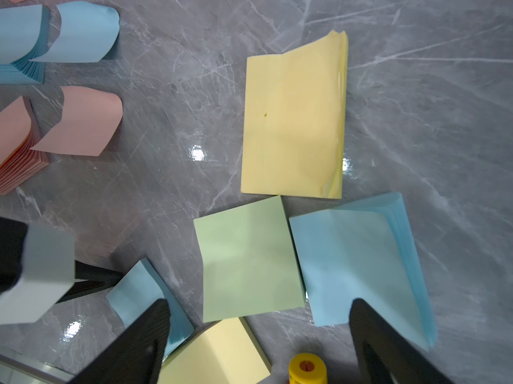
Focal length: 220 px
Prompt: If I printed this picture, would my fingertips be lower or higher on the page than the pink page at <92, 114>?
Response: The fingertips are lower in the picture.

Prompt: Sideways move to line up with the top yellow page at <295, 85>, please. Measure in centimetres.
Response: Best guess: 2.4 centimetres right.

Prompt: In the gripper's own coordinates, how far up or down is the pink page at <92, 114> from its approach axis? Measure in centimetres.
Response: Go 5.3 centimetres up.

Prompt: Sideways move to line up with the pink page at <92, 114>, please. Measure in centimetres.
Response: Best guess: 16.9 centimetres left.

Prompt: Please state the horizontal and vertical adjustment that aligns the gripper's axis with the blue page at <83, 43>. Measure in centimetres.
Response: Shift 18.1 centimetres left and 11.3 centimetres up.

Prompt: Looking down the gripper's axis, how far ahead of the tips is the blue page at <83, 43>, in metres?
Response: Close to 0.192 metres.

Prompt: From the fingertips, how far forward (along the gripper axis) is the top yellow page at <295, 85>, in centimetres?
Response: Looks like 11.0 centimetres.

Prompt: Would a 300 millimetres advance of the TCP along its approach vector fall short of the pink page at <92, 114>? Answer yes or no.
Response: no

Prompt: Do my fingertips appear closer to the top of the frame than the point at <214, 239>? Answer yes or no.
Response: No.

